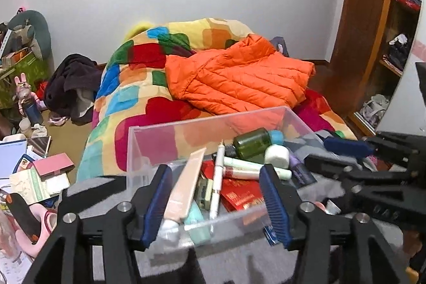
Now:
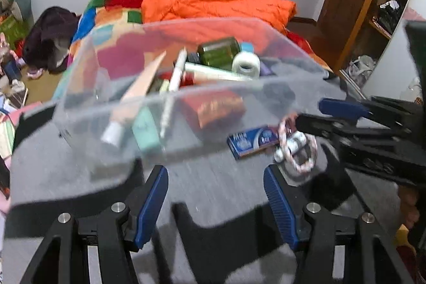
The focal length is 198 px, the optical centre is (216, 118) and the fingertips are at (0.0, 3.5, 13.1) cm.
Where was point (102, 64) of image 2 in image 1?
[143, 152]
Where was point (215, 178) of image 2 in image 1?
[254, 261]
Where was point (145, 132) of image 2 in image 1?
[196, 226]
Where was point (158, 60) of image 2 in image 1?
[199, 157]
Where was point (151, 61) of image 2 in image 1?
[191, 153]
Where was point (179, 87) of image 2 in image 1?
[221, 185]
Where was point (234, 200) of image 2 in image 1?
[270, 276]
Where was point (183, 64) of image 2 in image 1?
[223, 159]
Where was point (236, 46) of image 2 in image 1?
[267, 136]
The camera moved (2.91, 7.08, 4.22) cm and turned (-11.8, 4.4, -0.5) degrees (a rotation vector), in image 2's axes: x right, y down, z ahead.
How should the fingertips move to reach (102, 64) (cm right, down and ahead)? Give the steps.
Same point in image 1: (143, 152)
Lens distortion: too large to triangulate
Estimated depth ≈ 24.0 cm
Right of the camera ≈ -16.4 cm
Down from the camera ≈ -7.7 cm
From the fingertips = (right, down, depth) − fingertips = (-16.4, -7.7, 24.0) − (0.0, 3.5, 13.1) = (-16.4, -11.2, 10.9) cm
Between the fingers? no
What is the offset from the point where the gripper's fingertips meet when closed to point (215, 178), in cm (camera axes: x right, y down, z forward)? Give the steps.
Same point in image 1: (254, 261)
Lens distortion: too large to triangulate
Estimated depth ≈ 17.2 cm
Right of the camera ≈ -0.2 cm
Down from the camera ≈ 5.4 cm
From the fingertips = (right, down, depth) − fingertips = (-0.2, 5.4, 17.2) − (0.0, 3.5, 13.1) = (-0.2, 1.9, 4.1) cm
Between the fingers? no
